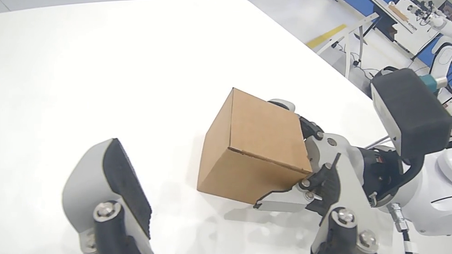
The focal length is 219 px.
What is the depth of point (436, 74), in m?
1.93
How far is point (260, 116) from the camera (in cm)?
20.9
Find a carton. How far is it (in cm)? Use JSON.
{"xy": [252, 147], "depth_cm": 18.4}
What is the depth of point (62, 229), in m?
0.16
